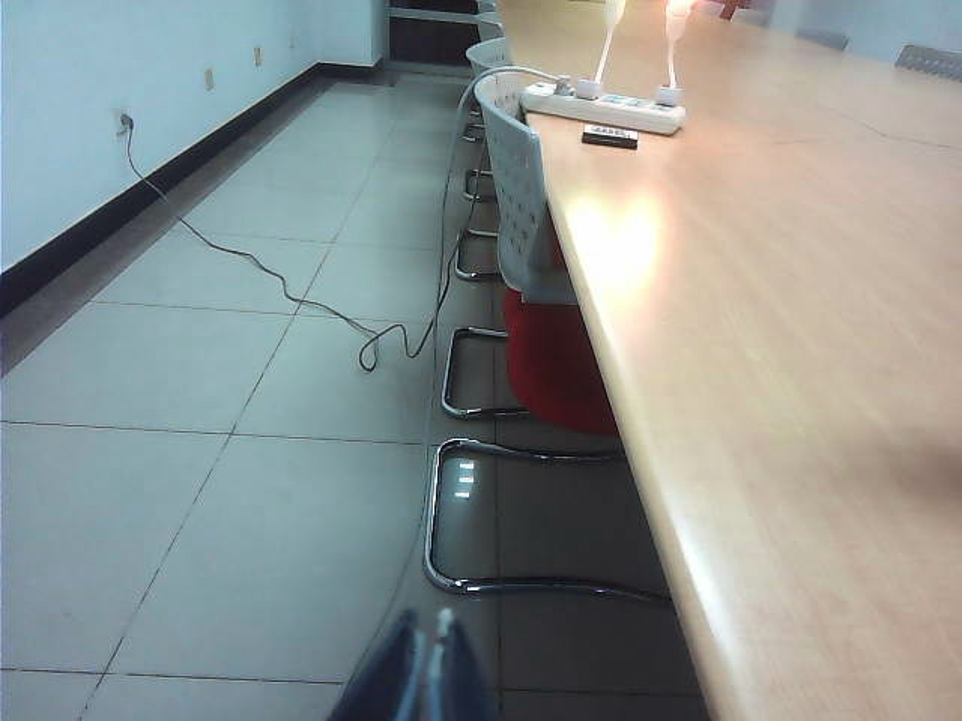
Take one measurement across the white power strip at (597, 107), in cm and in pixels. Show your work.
Actual size: about 27.5 cm
Opposite edges: (524, 94), (682, 122)
Size in pixels = sqrt((682 - 524)^2 + (122 - 94)^2) = 160 px
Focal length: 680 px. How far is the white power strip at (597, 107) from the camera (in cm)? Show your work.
Depth = focal length * actual size / size in pixels = 680 * 27.5 / 160 = 116.9 cm
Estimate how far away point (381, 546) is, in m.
1.341
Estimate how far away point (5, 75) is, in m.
1.908
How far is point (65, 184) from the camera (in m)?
2.229
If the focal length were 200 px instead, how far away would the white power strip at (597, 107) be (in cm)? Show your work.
Depth = focal length * actual size / size in pixels = 200 * 27.5 / 160 = 34.4 cm
